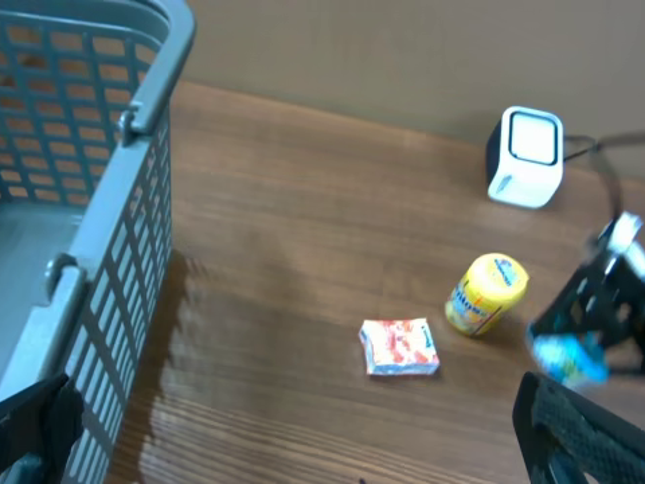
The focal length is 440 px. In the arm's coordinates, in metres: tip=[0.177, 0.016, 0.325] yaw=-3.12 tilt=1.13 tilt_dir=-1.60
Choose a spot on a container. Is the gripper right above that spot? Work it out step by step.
Container: pixel (20, 86)
Where the gripper would land: below the picture
Error right in the picture ≈ -0.233 m
Error up in the picture ≈ 0.315 m
Picture right, in the arm's axes = (cos(yaw), sin(yaw)) = (cos(-3.12), sin(-3.12)) = (-1.000, -0.022)
Picture up, in the arm's axes = (-sin(yaw), cos(yaw)) = (0.022, -1.000)
Move = error right * picture right + error up * picture up = -0.233 * (-1.000, -0.022) + 0.315 * (0.022, -1.000) = (0.240, -0.310) m
New position = tip + move = (0.177, 0.016) + (0.240, -0.310) = (0.417, -0.294) m
Distance to move = sqrt(0.240^2 + (-0.310)^2) = 0.392 m
Lined up (within 0.02 m)? 0.392 >= 0.02, so no
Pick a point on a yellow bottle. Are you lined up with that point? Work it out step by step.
Yellow bottle: pixel (489, 291)
Where the gripper would land: below the picture
Error right in the picture ≈ 0.223 m
Error up in the picture ≈ 0.201 m
Picture right, in the arm's axes = (cos(yaw), sin(yaw)) = (cos(-3.12), sin(-3.12)) = (-1.000, -0.022)
Picture up, in the arm's axes = (-sin(yaw), cos(yaw)) = (0.022, -1.000)
Move = error right * picture right + error up * picture up = 0.223 * (-1.000, -0.022) + 0.201 * (0.022, -1.000) = (-0.219, -0.206) m
New position = tip + move = (0.177, 0.016) + (-0.219, -0.206) = (-0.042, -0.190) m
Distance to move = sqrt((-0.219)^2 + (-0.206)^2) = 0.301 m
Lined up (within 0.02 m)? 0.301 >= 0.02, so no
